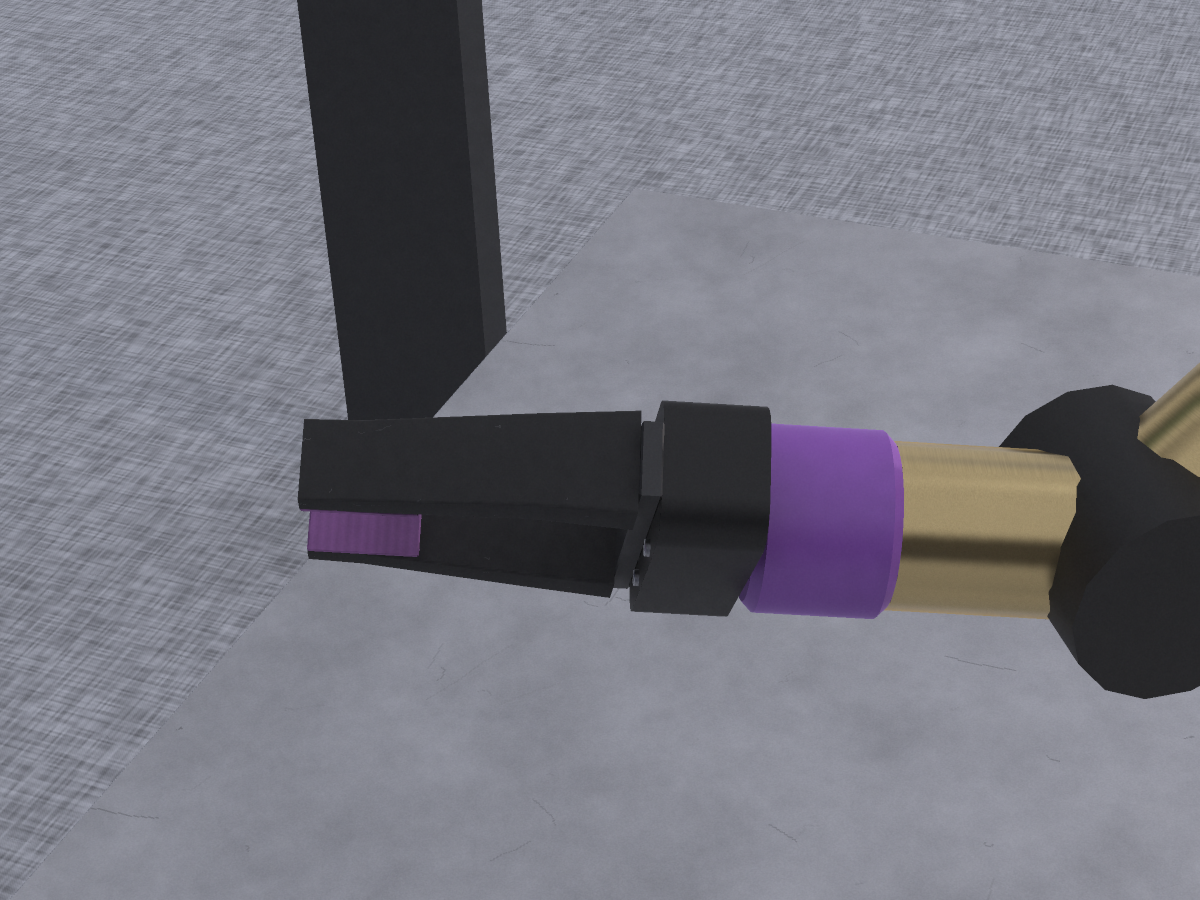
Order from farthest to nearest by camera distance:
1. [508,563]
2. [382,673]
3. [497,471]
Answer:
[382,673] > [508,563] > [497,471]

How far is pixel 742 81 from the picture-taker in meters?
3.015

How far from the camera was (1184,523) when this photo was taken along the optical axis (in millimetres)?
620

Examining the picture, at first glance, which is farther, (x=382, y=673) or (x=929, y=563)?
(x=382, y=673)

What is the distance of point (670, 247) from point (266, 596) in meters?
0.943

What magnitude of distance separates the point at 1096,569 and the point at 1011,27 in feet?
8.551

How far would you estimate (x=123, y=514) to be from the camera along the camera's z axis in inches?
88.30

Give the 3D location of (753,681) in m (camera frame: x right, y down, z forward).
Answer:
(0.064, 0.096, 0.962)

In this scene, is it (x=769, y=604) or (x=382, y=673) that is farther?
(x=382, y=673)

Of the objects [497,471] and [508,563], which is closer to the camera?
[497,471]

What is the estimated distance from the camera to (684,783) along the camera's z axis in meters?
0.911

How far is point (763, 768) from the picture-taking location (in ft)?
3.008

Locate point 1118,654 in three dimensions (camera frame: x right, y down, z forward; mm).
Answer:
(144, 57, 640)

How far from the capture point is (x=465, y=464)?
2.013 feet

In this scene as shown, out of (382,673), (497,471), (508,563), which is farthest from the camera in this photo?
(382,673)

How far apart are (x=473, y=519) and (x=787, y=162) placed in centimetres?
218.2

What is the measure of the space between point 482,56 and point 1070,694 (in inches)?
46.43

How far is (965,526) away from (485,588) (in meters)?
0.417

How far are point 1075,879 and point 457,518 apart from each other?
0.315 meters

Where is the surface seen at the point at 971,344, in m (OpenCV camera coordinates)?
(0.190, -0.054, 1.180)

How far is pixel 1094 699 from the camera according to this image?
0.943 m

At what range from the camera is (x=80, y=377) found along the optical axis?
2.461 metres

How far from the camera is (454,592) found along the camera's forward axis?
1023mm
